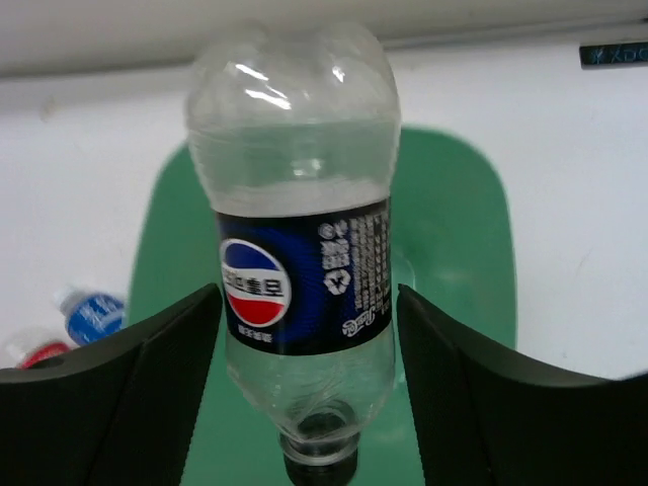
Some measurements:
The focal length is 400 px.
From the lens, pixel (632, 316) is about 42.6 cm away.
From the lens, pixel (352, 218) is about 11.0 cm away.
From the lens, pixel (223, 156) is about 11.0 cm away.
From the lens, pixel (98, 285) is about 49.8 cm away.
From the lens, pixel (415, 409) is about 12.0 cm away.
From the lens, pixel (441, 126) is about 48.9 cm away.
